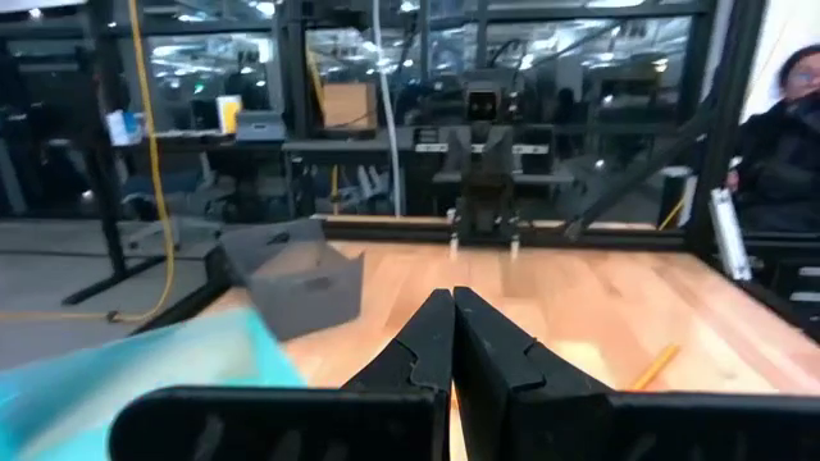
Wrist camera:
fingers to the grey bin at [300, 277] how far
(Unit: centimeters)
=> About 36.3 cm straight-line.
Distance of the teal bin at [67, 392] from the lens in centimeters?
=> Somewhere near 33.1 cm.
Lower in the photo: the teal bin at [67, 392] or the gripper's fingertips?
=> In the photo, the teal bin at [67, 392] appears lower than the gripper's fingertips.
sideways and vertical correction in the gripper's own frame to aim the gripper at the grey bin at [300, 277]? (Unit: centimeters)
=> Go 13.3 cm left and 14.0 cm down.
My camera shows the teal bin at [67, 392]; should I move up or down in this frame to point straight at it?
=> Shift down.
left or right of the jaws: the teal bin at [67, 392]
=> My answer: left.
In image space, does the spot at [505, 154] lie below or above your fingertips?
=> In the 2D image, the spot at [505, 154] is above the fingertips.
